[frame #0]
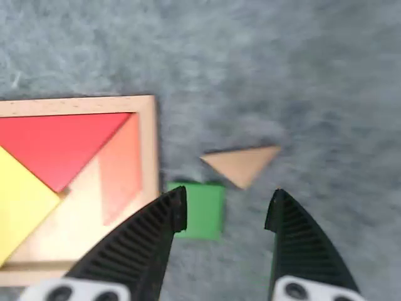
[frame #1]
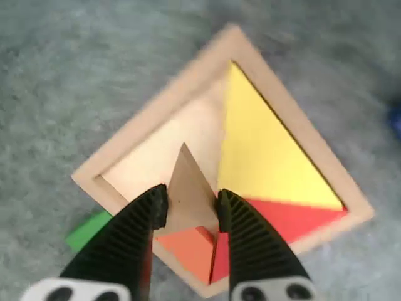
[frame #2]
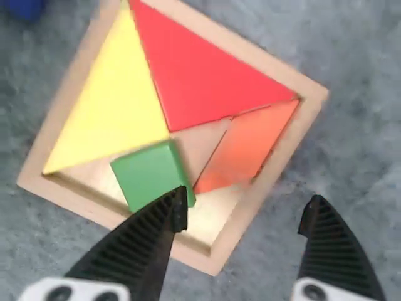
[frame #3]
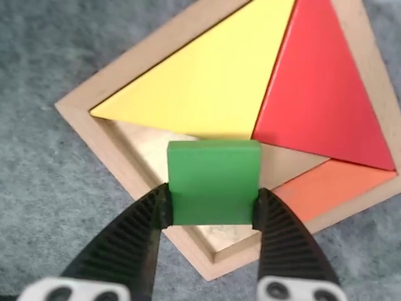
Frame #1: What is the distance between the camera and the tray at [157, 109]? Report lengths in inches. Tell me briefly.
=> 5 inches.
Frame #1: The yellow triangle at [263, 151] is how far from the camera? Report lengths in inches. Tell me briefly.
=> 6 inches.
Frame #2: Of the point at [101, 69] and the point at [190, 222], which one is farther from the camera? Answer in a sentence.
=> That's the point at [190, 222].
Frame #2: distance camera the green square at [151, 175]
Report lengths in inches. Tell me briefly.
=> Approximately 6 inches.
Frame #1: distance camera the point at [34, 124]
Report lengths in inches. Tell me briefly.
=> Estimated at 6 inches.
